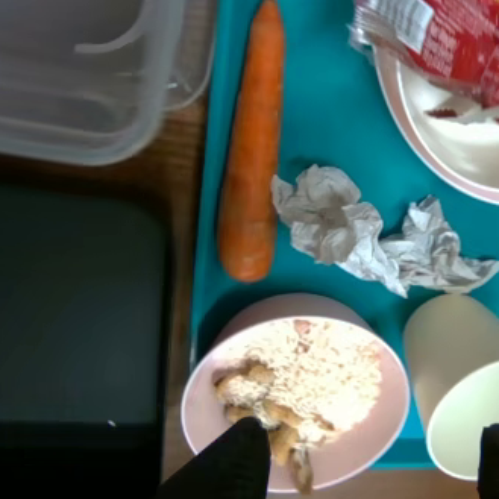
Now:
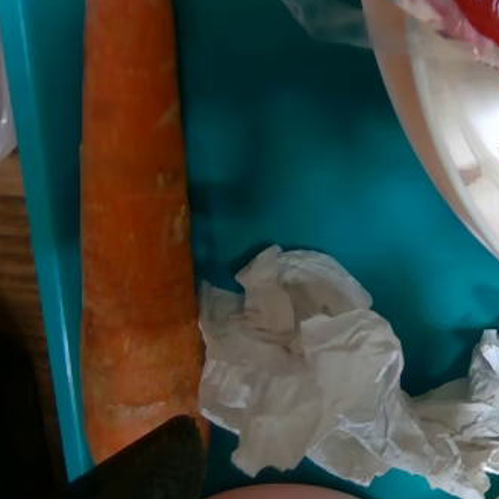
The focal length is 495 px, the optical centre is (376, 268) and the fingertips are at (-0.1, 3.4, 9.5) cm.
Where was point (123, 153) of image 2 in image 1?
[262, 100]
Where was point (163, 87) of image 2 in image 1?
[280, 73]
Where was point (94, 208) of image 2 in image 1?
[245, 124]
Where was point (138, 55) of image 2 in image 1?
[274, 57]
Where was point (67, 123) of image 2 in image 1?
[233, 86]
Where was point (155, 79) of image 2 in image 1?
[278, 70]
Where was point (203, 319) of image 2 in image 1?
[275, 198]
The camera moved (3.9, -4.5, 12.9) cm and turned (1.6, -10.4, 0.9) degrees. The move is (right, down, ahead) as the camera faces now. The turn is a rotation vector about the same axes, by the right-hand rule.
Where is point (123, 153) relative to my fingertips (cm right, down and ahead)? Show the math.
In image 1: (262, 100)
Lens distortion: small
With the camera's turn undone = (262, 100) rotated by (-1.6, 10.4, -0.9) degrees = (352, 120)
Parallax in x = 352 − 123 = 229 px
Pixels from centre = 352 − 376 = -24 px
Depth = (focal length × move right − pixels from centre × move ahead) / parallax = (495 × 3.9 − (-24) × 12.9) / 229 = (1930.5 − (-309.6)) / 229 = 2240.1 / 229 = 9.8 cm
Right of the camera = (x − centre x) × depth / focal length = (123 − 376) × 9.8 / 495 = -5.0 cm
Down from the camera = (y − centre y) × depth / focal length = (153 − 268) × 9.8 / 495 = -2.3 cm
Offset = (right, down, depth) − fingertips = (-5.0, -2.3, 9.8) − (-0.1, 3.4, 9.5) = (-4.9, -5.7, 0.3) cm
Would closing now pinch that exact spot? no
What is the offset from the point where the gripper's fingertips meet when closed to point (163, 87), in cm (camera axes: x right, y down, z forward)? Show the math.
In image 1: (280, 73)
Lens distortion: small
With the camera's turn undone = (280, 73) rotated by (-1.6, 10.4, -0.9) degrees = (369, 93)
Parallax in x = 369 − 163 = 206 px
Pixels from centre = 369 − 376 = -7 px
Depth = (focal length × move right − pixels from centre × move ahead) / parallax = (495 × 3.9 − (-7) × 12.9) / 206 = (1930.5 − (-90.3)) / 206 = 2020.8 / 206 = 9.8 cm
Right of the camera = (x − centre x) × depth / focal length = (163 − 376) × 9.8 / 495 = -4.2 cm
Down from the camera = (y − centre y) × depth / focal length = (87 − 268) × 9.8 / 495 = -3.6 cm
Offset = (right, down, depth) − fingertips = (-4.2, -3.6, 9.8) − (-0.1, 3.4, 9.5) = (-4.1, -7.0, 0.3) cm
Would closing now pinch that exact spot? no
